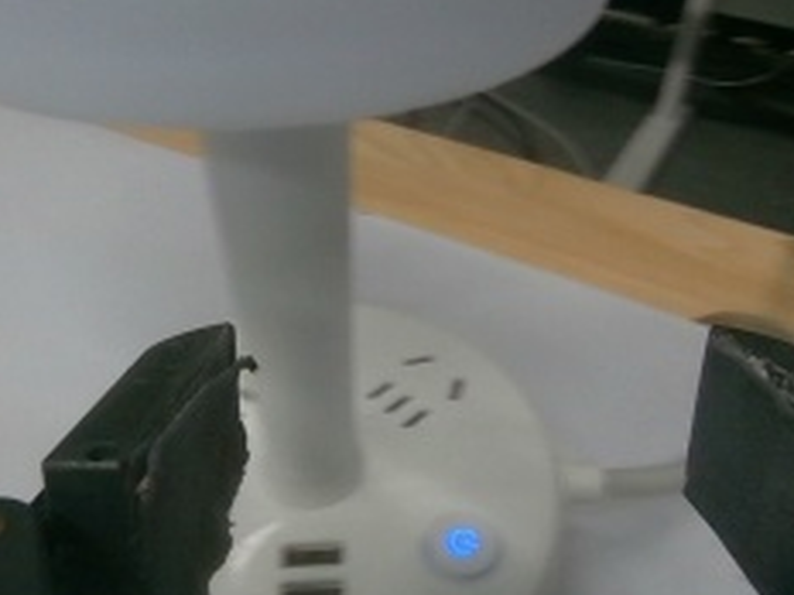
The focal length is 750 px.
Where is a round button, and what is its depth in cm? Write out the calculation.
Position in the image: (460, 541)
Opposite edges: (426, 547), (501, 547)
Span in the image = 501 - 426 = 75 px
True span ≈ 1.6 cm
Depth = focal length · true span / span in the image = 750 · 1.6 / 75 = 16.0 cm
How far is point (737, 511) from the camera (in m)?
0.09
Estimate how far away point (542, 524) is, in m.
0.17
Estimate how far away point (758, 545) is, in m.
0.09
